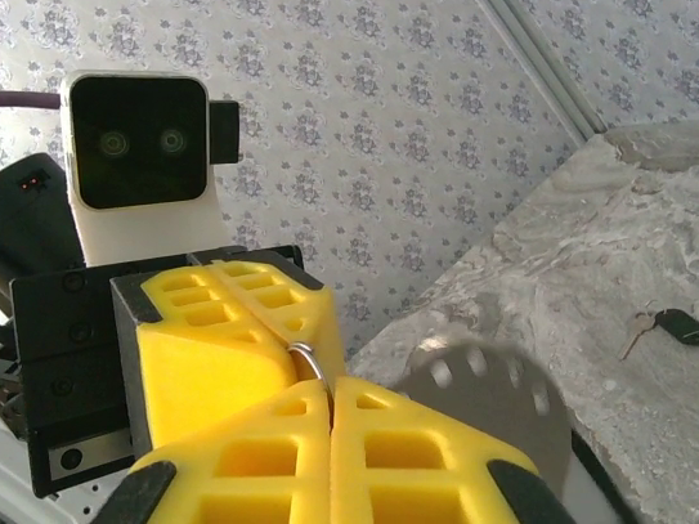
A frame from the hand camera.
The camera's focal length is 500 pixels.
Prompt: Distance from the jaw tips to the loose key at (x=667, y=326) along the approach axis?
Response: 253mm from the fingertips.

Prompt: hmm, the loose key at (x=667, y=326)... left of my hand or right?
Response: Pretty sure it's right.

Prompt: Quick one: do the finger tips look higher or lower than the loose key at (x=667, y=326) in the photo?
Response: The finger tips are lower in the photo.

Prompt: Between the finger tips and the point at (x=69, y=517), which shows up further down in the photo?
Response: The point at (x=69, y=517) is further down in the photo.

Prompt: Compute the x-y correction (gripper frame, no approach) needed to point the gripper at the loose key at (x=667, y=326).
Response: Move 275mm right and 179mm down.

